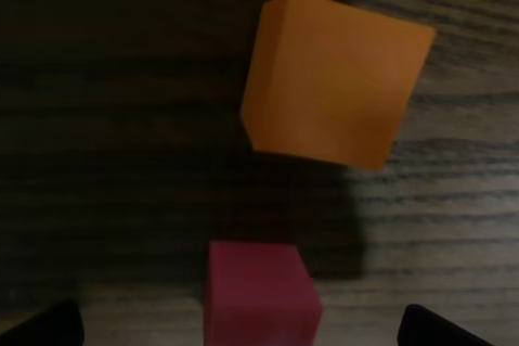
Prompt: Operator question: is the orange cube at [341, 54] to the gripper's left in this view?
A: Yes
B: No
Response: B

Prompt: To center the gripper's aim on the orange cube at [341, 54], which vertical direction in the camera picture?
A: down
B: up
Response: B

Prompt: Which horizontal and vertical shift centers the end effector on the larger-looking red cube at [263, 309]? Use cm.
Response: 0.7 centimeters to the right, 1.9 centimeters up

